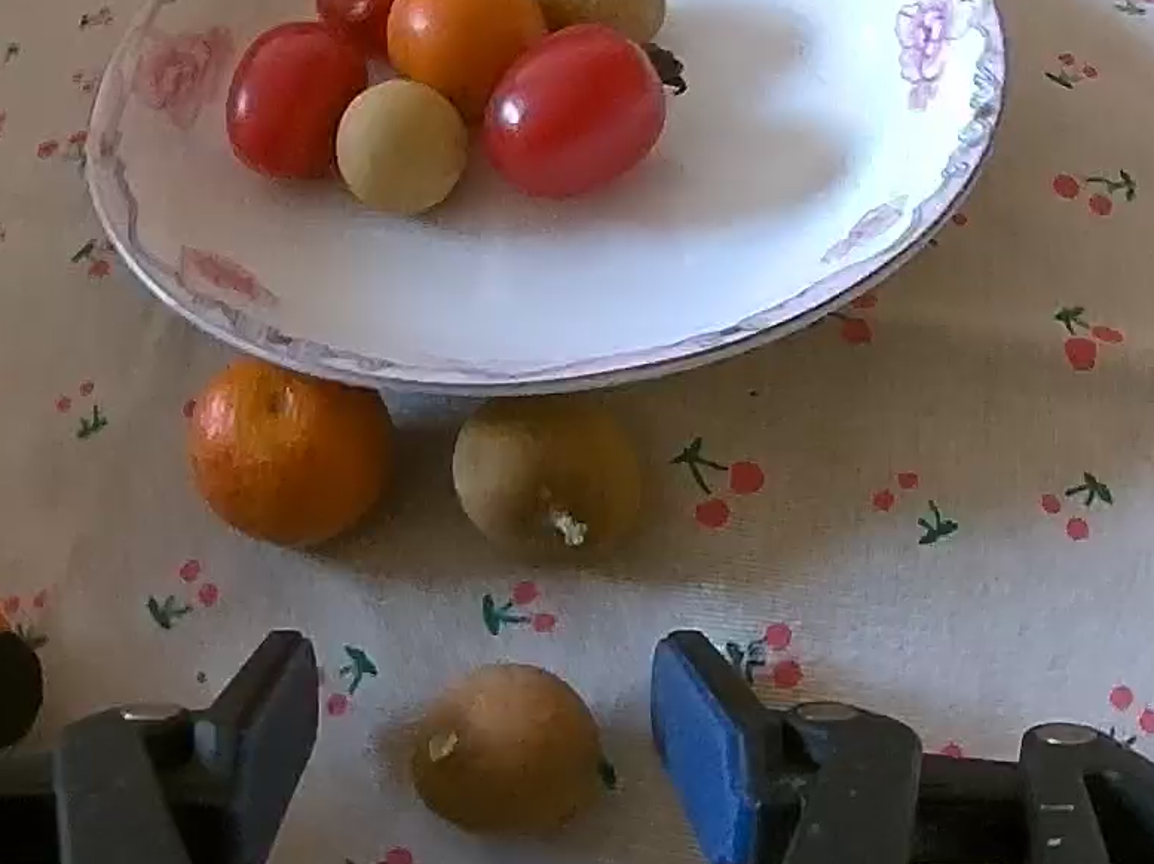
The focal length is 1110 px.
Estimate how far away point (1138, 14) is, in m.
0.23
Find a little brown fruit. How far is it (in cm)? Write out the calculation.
Location: (505, 769)
Edges: (406, 751), (605, 751)
Span in pixels = 605 - 406 = 199 px
Real span: about 2.8 cm
Depth = focal length * real span / span in pixels = 1110 * 2.8 / 199 = 15.6 cm
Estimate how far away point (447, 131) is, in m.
0.21
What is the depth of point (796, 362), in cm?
19.6
